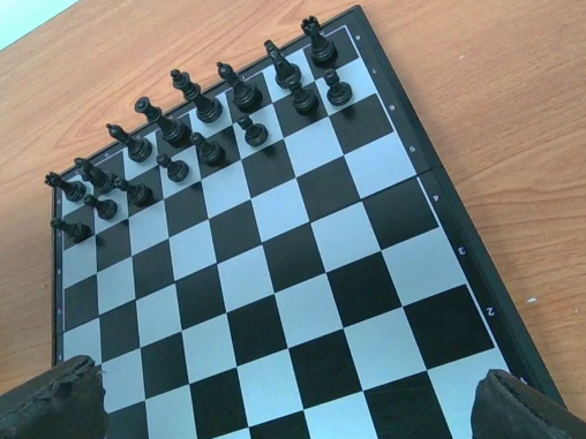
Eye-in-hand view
**The black figures at x=205, y=105 — depth?**
0.312m

**The black figures at x=205, y=105 from the board at x=298, y=290, distance?**
0.149m

**What distance is there between the spot at pixel x=145, y=88 and the spot at pixel x=142, y=349?**
0.234m

**From the camera's point of view, is the spot at pixel x=142, y=349 more than 0.49m away? (yes/no)**
no

**What's the as-the-crow-flies distance from the spot at pixel x=171, y=334 to the spot at pixel x=276, y=293?**
0.072m

